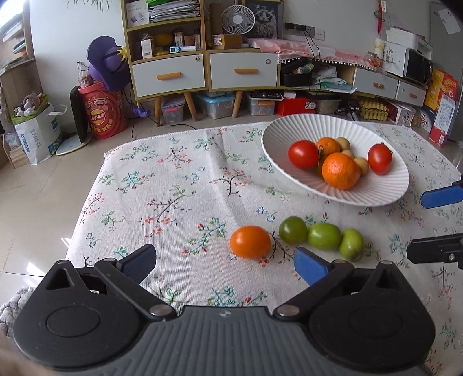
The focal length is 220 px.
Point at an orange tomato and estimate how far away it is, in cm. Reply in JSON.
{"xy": [249, 242], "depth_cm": 18.0}
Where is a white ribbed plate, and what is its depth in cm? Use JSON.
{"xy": [373, 189], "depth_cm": 21.3}
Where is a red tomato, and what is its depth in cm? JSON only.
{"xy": [303, 153], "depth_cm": 23.2}
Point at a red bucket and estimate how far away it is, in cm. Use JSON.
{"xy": [106, 118], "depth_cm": 103.8}
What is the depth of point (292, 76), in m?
1.010
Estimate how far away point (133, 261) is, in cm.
10.8
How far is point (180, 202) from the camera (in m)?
0.247
